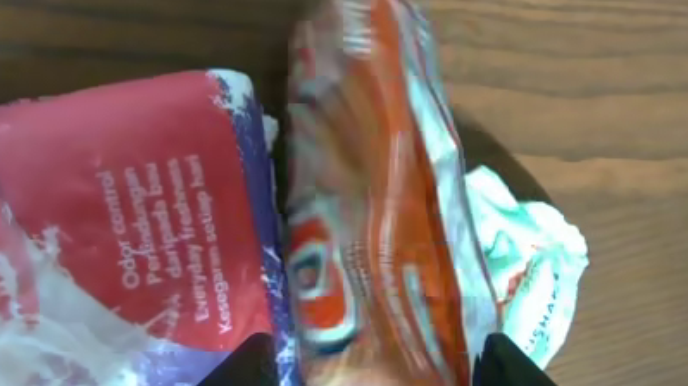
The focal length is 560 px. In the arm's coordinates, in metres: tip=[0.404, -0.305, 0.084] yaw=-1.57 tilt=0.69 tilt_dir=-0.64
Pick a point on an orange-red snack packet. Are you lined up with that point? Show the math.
Orange-red snack packet: at (383, 305)
Spot straight below the gripper: (318, 335)
Gap right in the image: about 0.011 m
Gap up in the image: about 0.007 m
Image right, in the arm's axes = (cos(yaw), sin(yaw)) = (cos(-1.57), sin(-1.57)) = (0.001, -1.000)
Image up, in the arm's axes = (-sin(yaw), cos(yaw)) = (1.000, 0.001)
Move = gap right * image right + gap up * image up = 0.011 * (0.001, -1.000) + 0.007 * (1.000, 0.001) = (0.007, -0.011) m
New position = tip + move = (0.404, -0.305) + (0.007, -0.011) = (0.411, -0.316) m
Length of the move = sqrt(0.007^2 + (-0.011)^2) = 0.013 m
Lined up (within 0.02 m)? 0.013 < 0.02, so yes
